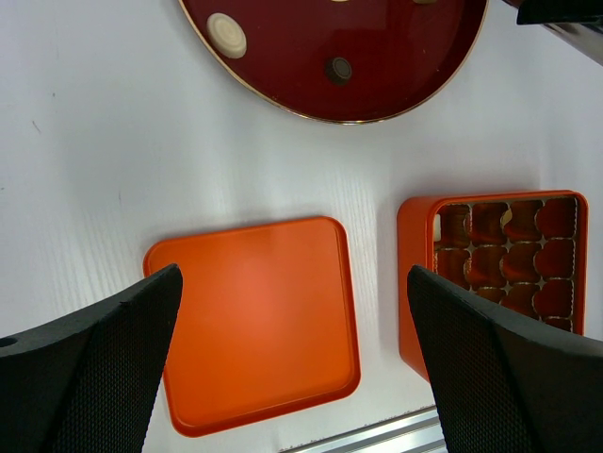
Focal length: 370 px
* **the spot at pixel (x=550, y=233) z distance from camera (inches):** 14.7
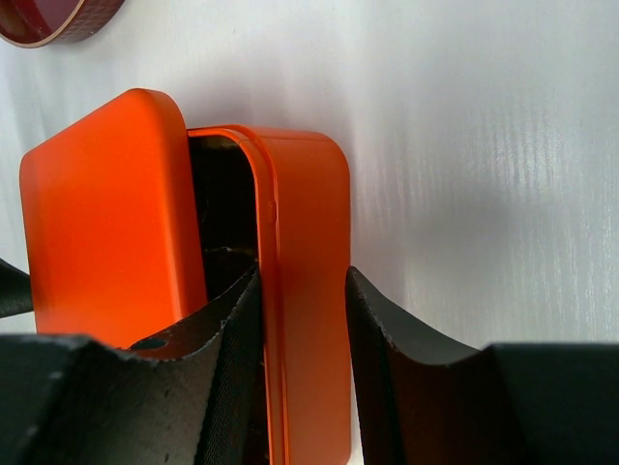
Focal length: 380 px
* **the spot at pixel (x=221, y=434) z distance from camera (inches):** 3.1
